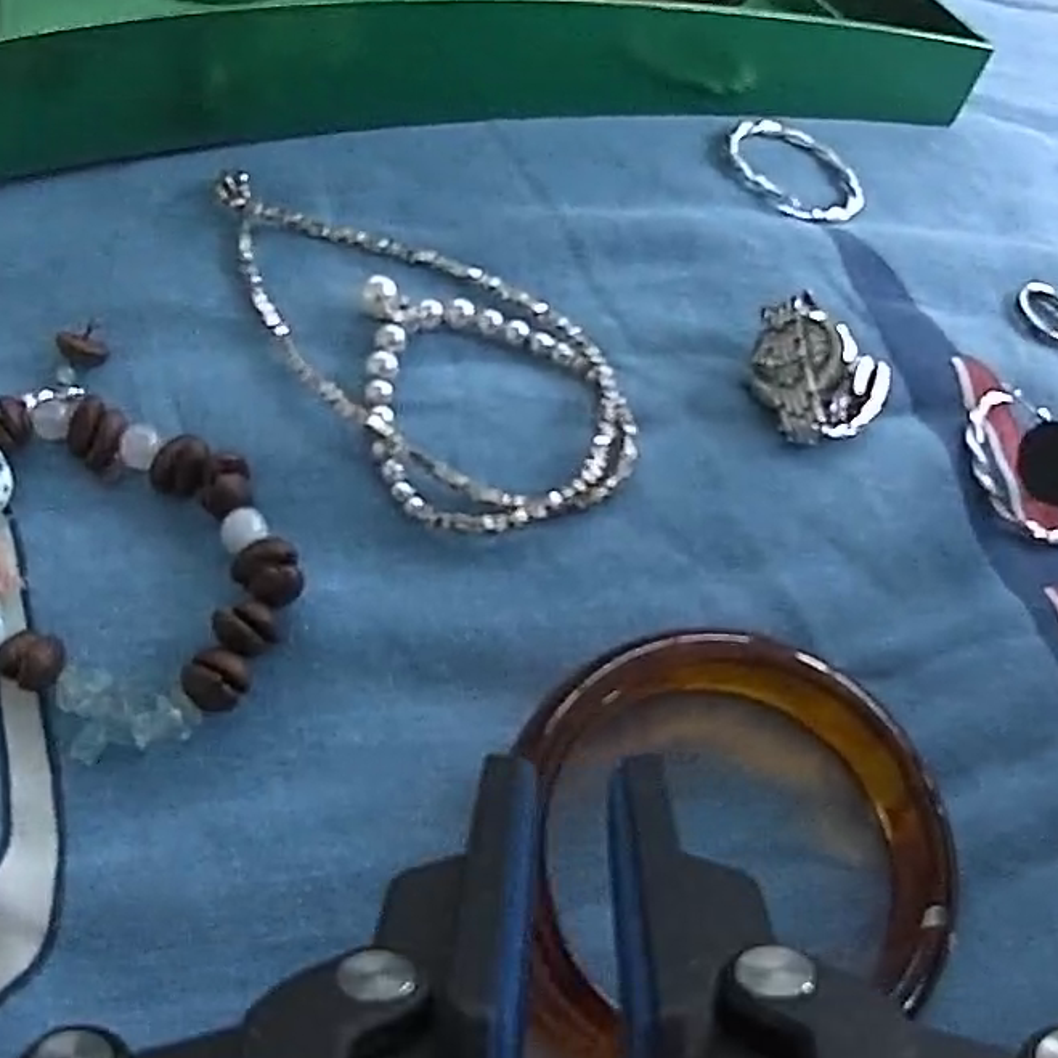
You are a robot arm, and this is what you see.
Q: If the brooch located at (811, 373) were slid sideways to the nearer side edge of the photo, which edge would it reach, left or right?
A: right
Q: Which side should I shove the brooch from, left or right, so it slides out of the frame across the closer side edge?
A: left
